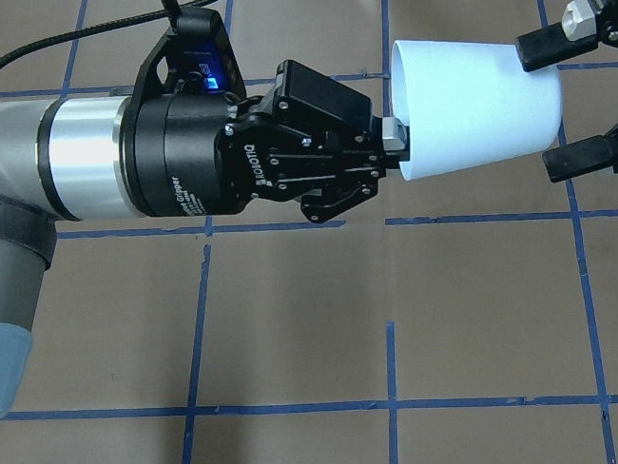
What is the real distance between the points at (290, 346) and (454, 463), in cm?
23.9
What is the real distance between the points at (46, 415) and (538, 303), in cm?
61.6
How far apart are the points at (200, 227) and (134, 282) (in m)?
0.111
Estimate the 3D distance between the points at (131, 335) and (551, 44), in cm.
67.9
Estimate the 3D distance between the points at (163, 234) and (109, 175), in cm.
53.7
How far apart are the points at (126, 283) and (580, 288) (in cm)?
58.2
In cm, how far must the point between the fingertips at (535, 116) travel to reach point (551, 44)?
5.5
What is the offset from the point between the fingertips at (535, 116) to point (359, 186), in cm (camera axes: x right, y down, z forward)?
-10.1, 3.7, 4.0
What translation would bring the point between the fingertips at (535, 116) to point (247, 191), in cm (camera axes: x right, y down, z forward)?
-17.2, 4.0, 4.4
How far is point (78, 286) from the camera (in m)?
0.869
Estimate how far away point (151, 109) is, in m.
0.381
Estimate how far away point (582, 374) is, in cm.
79.2
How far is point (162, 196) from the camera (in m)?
0.385
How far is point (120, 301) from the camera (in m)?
0.861
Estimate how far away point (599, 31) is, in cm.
32.4
